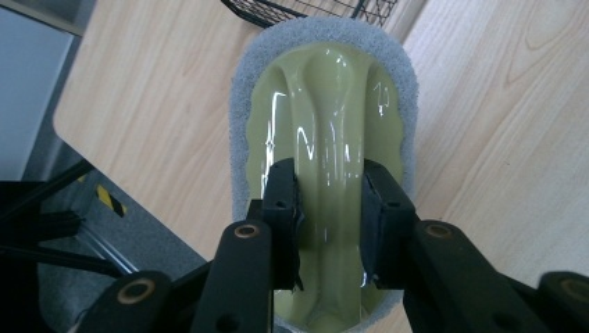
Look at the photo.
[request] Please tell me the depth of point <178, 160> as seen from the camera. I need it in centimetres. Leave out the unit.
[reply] 34.5
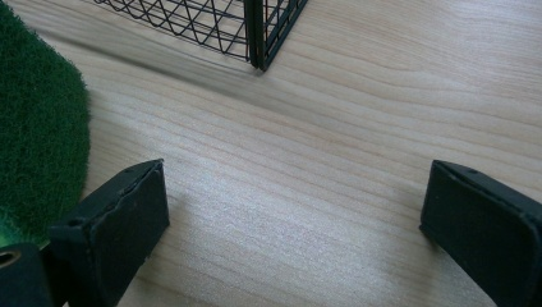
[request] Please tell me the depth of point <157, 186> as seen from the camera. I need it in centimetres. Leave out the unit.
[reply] 7.8
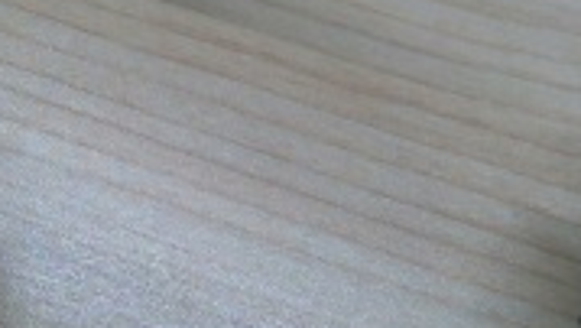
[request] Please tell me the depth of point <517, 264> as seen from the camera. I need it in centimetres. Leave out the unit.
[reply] 10.6
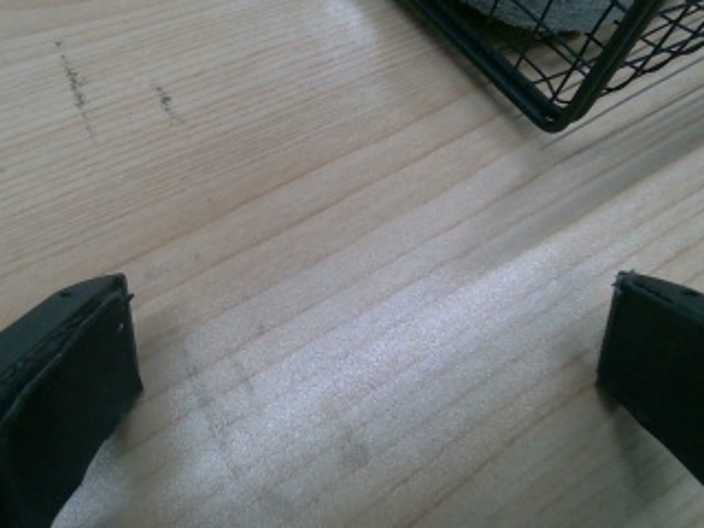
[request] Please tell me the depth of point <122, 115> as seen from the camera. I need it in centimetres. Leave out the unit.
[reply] 12.6
